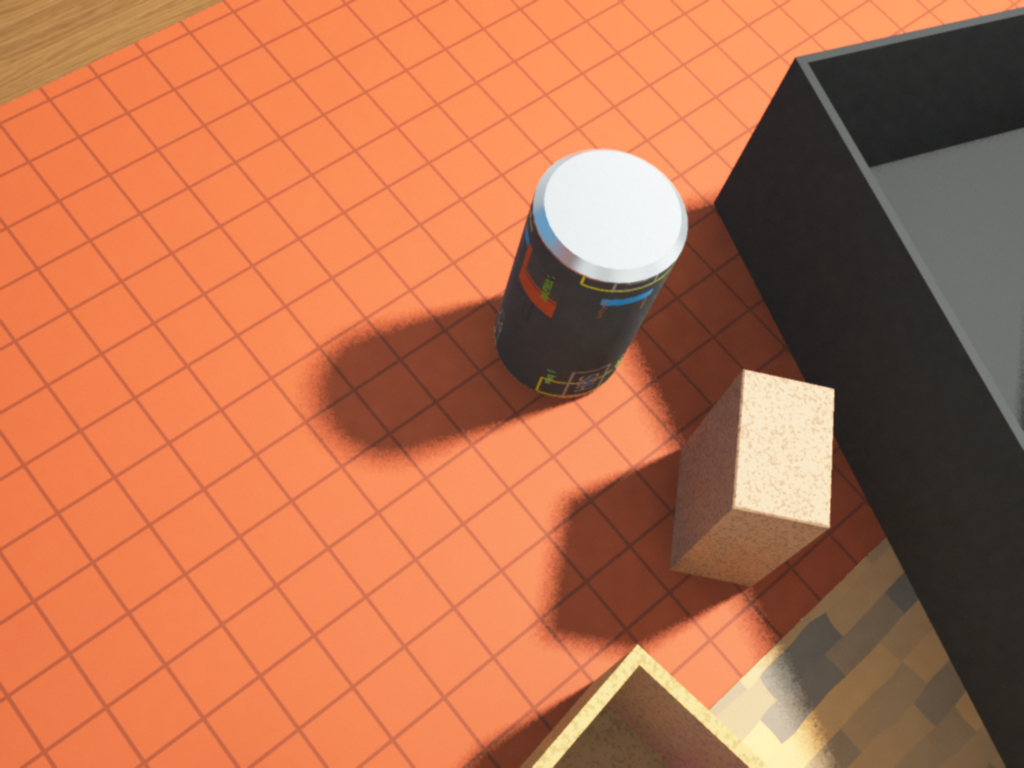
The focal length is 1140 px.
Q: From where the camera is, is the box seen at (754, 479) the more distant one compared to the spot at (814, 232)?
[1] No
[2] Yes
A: 1
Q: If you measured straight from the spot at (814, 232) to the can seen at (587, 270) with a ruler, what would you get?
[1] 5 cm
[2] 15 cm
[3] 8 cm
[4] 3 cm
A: 2
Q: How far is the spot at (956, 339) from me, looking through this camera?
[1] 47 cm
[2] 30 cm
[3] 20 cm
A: 1
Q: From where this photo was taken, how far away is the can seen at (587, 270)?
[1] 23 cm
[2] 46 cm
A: 2
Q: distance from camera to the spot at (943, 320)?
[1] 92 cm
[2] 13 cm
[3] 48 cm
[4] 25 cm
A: 3
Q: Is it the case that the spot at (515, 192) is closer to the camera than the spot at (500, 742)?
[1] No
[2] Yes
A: 1
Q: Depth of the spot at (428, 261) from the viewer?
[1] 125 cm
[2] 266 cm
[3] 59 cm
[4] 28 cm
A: 3
